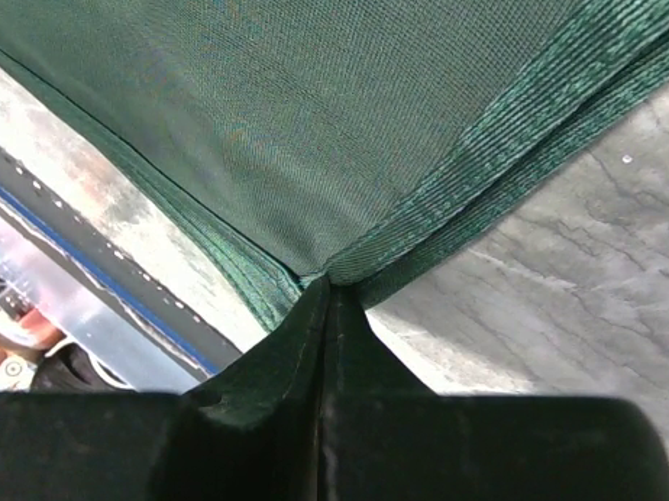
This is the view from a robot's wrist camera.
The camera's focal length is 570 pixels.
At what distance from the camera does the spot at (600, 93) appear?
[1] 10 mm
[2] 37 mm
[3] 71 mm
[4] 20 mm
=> [3]
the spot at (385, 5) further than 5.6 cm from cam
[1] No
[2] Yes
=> [2]
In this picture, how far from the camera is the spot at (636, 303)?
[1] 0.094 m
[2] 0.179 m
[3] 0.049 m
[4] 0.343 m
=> [1]
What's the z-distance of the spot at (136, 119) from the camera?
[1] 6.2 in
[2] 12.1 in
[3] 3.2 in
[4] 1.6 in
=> [1]
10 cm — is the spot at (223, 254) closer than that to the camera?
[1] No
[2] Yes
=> [1]
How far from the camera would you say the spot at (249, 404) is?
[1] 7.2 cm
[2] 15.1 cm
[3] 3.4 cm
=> [1]
